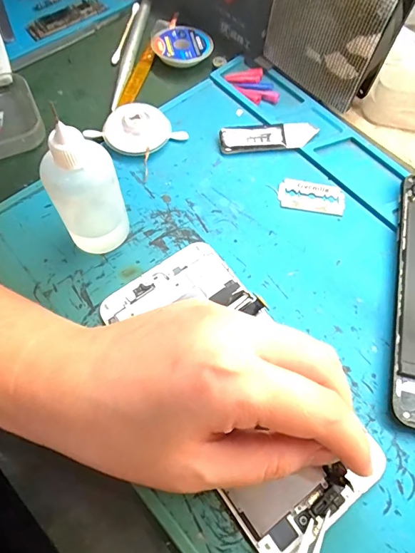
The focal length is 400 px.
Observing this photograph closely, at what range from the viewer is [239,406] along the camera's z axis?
14.0 cm

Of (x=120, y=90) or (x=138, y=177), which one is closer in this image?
(x=138, y=177)

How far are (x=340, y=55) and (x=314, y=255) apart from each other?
134mm

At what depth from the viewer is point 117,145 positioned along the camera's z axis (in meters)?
0.27

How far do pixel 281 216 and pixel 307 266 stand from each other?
0.04 meters

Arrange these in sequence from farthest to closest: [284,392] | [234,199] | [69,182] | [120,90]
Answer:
[120,90] → [234,199] → [69,182] → [284,392]

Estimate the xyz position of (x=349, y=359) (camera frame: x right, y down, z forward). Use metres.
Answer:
(0.077, 0.045, 0.219)

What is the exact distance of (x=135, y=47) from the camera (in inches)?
12.10

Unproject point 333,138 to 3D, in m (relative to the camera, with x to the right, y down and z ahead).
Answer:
(0.086, -0.094, 0.275)

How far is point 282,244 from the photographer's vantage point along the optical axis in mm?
248

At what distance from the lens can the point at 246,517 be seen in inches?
7.26

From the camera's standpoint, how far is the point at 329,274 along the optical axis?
240 mm

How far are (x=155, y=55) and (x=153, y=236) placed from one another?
15.3 cm

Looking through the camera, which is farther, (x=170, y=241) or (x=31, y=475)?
(x=170, y=241)

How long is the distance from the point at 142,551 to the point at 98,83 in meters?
0.30

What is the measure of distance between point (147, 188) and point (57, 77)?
128mm

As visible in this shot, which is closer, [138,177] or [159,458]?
[159,458]

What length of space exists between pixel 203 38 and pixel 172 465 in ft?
0.97

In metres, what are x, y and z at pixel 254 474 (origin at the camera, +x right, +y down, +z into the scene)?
(0.018, 0.078, 0.159)

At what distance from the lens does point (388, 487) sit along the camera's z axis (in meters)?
0.19

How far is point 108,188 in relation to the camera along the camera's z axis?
20.0 centimetres

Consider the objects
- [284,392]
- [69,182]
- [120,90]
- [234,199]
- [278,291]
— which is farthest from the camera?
[120,90]

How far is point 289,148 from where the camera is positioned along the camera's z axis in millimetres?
271
